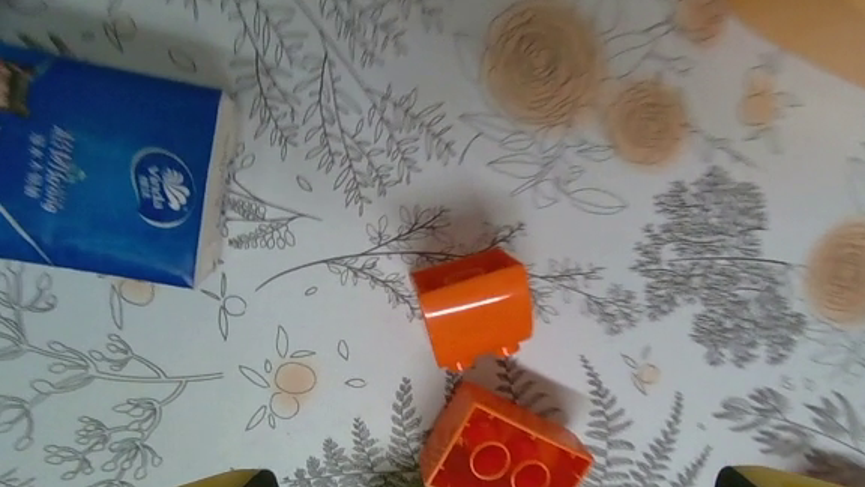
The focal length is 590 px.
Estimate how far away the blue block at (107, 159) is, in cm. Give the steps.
Actual size ≈ 5.1 cm
Edge pixels: (90, 271), (121, 69)
Size in the image = √((121 − 90)² + (271 − 69)²) = 204 px
Distance from the camera = focal length × actual size ÷ size in the image = 590 × 5.1 ÷ 204 = 14.8 cm
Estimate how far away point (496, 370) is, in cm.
20.5
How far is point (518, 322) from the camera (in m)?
0.175
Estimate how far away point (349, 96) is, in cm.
17.7
